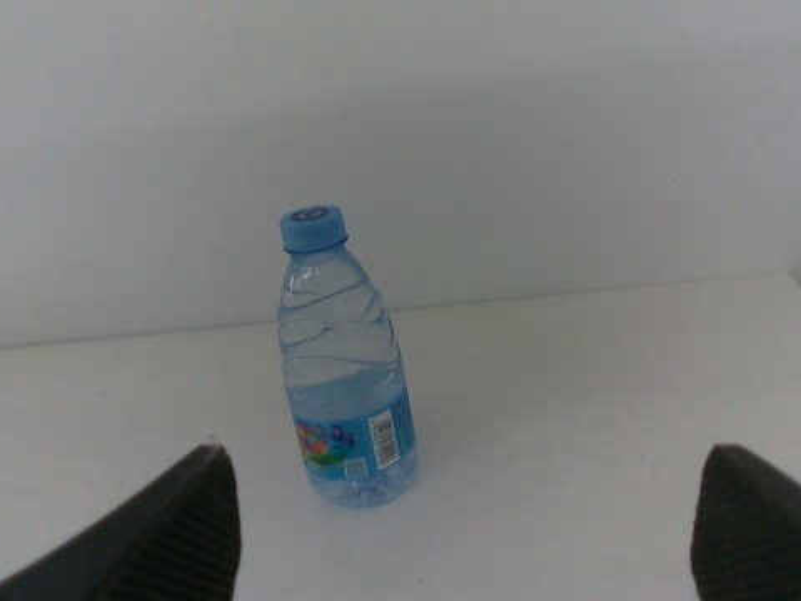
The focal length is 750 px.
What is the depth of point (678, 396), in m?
0.481
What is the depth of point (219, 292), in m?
0.681
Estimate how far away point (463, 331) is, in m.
0.598
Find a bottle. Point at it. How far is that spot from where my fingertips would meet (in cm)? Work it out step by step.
Where the fingertips would meet: pixel (469, 500), depth ≈ 11.9 cm
Bottle: pixel (344, 373), depth ≈ 38.4 cm
Ahead = object depth − fingertip depth = 38.4 − 11.9 = 26.5 cm
Right of the fingertips ≈ -4.9 cm
Down from the fingertips ≈ 0.6 cm
Straight-line distance = √(ahead² + right² + down²) = √(26.5² + (-4.9)² + 0.6²) = 27.0 cm
